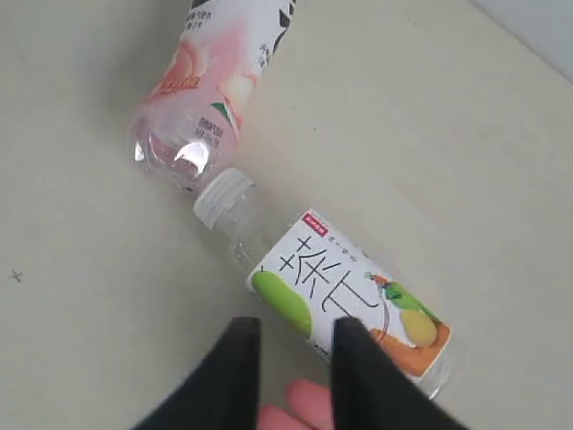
(1) What is the depth value of the white-green bottle at pixel (x=351, y=298) in cm? A rough figure will do. Write numbers in words.
Solution: Thirty-one centimetres.
(2) how far away is point (x=389, y=59) from the white-green bottle at pixel (x=351, y=298)
Measure in cm. A rough figure will do. Write numbers in words.
Solution: Twenty centimetres.
(3) Looking at this photo, what's the depth of point (x=389, y=59) in cm? A rough figure will do. Write numbers in words.
Solution: Forty-one centimetres.
(4) Estimate the distance between the camera and point (x=266, y=402). Measure in cm. A rough figure will do. Write numbers in words.
Solution: Thirty-five centimetres.
(5) Please report the distance between the lens and point (x=153, y=278). Measure in cm. A rough figure will do. Write numbers in words.
Solution: Thirty-six centimetres.
(6) What's the distance from my viewpoint to point (x=516, y=116) in cm? A rough figure will do. Write numbers in words.
Solution: Forty-one centimetres.
